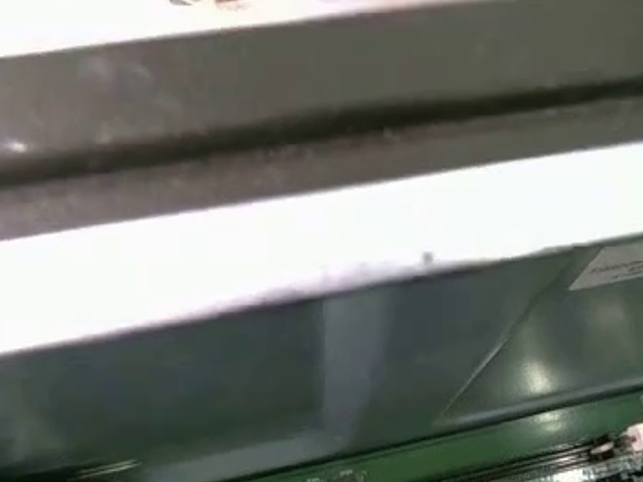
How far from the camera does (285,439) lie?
0.15m

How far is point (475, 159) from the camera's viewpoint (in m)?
0.05

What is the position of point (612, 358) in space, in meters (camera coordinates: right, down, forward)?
(0.062, 0.025, 0.146)

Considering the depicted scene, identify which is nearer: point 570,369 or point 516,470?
point 570,369

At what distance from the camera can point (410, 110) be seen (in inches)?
1.85

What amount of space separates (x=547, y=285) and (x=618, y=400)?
113mm

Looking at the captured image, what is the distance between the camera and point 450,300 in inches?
3.50

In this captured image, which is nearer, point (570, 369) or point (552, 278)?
point (552, 278)

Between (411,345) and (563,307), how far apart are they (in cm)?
2.3

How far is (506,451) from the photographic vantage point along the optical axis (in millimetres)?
183

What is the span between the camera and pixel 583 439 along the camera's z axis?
0.18 meters

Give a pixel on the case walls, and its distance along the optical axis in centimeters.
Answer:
[379, 265], 4.4 centimeters

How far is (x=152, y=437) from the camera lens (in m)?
0.13

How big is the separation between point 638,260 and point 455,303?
2.4 centimetres

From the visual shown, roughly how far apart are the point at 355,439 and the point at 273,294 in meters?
0.13

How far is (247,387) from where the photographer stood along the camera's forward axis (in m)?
0.11

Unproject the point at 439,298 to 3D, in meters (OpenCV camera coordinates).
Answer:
(0.014, 0.007, 0.087)

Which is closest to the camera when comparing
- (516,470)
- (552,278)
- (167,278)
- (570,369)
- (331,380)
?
(167,278)
